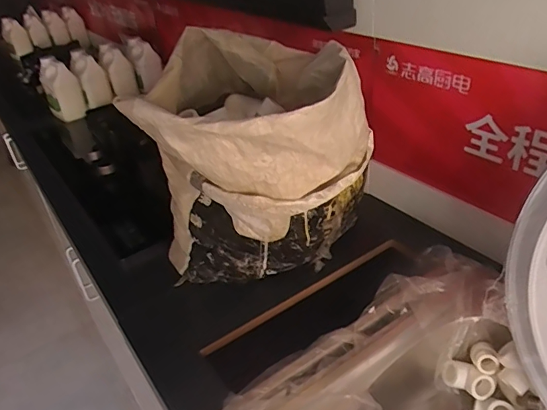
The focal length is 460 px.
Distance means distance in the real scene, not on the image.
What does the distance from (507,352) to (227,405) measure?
0.359 meters

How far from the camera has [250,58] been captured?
633 mm

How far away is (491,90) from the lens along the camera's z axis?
613mm

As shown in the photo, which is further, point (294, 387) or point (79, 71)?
point (79, 71)

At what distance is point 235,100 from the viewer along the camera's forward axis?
0.672 metres

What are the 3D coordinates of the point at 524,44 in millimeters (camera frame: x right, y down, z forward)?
(380, -242, 703)

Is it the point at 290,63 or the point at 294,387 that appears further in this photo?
the point at 290,63

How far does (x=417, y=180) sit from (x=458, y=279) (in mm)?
235

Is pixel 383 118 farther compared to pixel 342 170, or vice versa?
pixel 383 118

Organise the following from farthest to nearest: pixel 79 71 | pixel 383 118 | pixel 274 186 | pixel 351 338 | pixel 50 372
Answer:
pixel 50 372 → pixel 79 71 → pixel 383 118 → pixel 351 338 → pixel 274 186

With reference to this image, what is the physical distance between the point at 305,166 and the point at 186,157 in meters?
0.133

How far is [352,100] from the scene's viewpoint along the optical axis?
516 mm

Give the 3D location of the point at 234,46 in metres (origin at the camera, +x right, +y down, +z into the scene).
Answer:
(-0.052, -0.211, 0.619)

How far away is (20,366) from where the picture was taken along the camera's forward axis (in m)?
1.751

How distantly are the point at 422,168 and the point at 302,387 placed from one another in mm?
441

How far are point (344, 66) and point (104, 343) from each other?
5.347 ft

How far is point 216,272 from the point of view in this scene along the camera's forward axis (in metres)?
0.703

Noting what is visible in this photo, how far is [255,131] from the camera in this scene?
0.464 meters

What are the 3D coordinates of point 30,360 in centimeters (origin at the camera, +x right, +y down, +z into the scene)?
(-92.5, 58.9, 176.5)

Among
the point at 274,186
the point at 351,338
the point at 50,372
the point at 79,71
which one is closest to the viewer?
the point at 274,186

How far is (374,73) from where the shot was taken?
76.5 centimetres

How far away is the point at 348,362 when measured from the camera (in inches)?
22.43

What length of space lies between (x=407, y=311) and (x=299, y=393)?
194 mm
